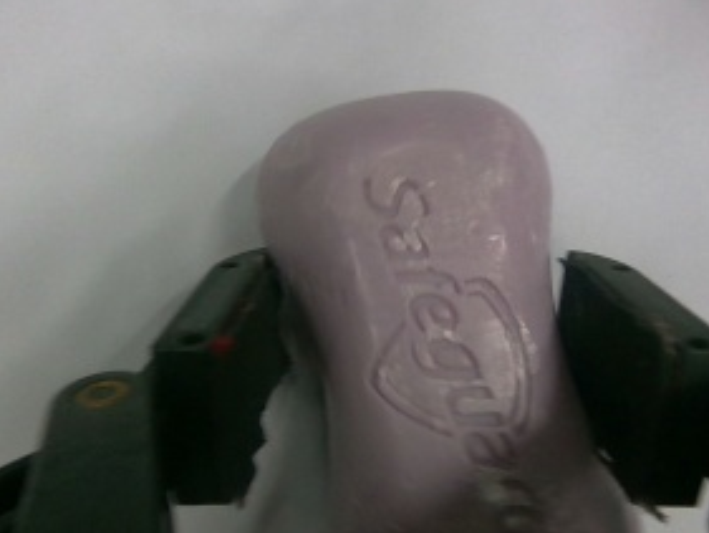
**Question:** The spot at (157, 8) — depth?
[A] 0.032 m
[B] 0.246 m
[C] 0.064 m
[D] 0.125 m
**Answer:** D

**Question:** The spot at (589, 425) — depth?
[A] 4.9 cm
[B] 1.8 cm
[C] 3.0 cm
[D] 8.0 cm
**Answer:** D

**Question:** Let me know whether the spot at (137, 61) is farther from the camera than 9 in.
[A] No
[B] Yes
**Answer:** A

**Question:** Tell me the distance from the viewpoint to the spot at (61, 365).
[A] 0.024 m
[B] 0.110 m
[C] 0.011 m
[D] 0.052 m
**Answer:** B

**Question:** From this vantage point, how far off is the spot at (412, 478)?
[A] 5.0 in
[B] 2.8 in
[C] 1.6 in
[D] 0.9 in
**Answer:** B

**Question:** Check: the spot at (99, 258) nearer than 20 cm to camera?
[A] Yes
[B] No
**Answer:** A

